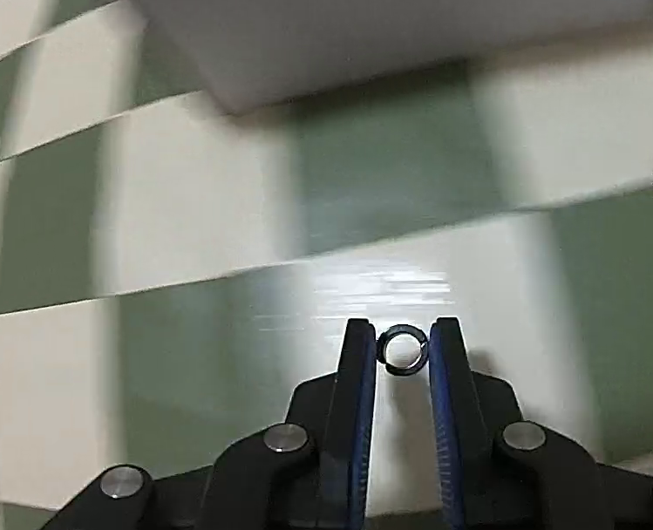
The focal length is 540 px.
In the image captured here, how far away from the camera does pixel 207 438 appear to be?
0.530 ft

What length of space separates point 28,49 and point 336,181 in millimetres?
217

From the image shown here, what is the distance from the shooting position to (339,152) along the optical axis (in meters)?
0.175

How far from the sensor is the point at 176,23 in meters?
0.141

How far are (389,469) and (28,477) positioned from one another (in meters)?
0.144

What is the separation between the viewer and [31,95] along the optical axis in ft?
0.788

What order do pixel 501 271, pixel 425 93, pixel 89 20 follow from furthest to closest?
pixel 89 20, pixel 425 93, pixel 501 271

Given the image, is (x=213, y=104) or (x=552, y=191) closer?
(x=552, y=191)

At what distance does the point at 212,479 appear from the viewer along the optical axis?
71 mm

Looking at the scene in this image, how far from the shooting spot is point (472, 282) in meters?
0.150

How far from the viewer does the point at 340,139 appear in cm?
17.6

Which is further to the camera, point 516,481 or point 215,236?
point 215,236

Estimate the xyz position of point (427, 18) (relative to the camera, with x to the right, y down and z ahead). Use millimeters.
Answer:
(30, -75, 150)

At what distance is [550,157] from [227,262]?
109 mm

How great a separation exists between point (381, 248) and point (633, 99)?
0.319 feet

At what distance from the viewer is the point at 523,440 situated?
7.3 cm

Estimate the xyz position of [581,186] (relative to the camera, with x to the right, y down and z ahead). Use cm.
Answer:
(7.7, -2.3, 14.7)

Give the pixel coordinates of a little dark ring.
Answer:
[401, 351]
